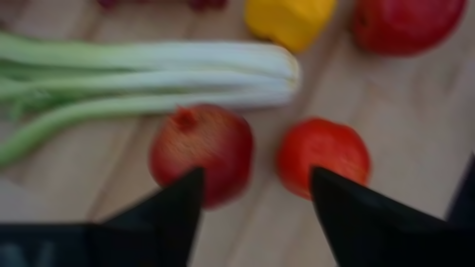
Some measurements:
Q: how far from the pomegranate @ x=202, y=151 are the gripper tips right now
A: about 5.5 cm
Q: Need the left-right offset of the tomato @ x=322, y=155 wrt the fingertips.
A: right 5.1 cm
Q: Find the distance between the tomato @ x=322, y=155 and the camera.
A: about 17.7 cm
